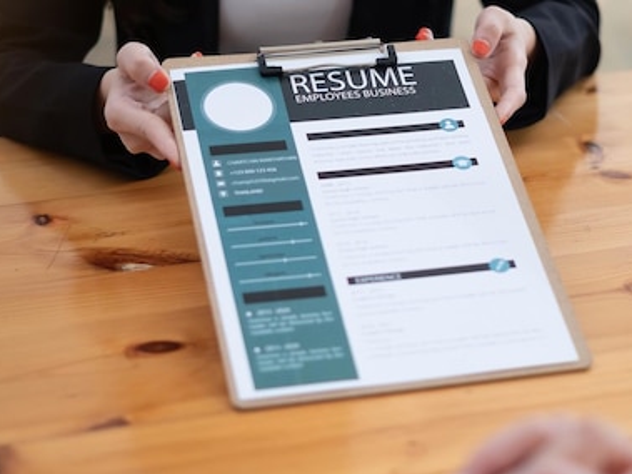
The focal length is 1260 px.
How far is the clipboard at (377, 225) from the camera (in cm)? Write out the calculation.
Edges: (197, 244), (531, 204)
Real size ~ 24.0 cm
Size in the image = sqrt((531 - 197)**2 + (244 - 204)**2) = 336 px
Depth = focal length * real size / size in the image = 1260 * 24.0 / 336 = 90.0 cm
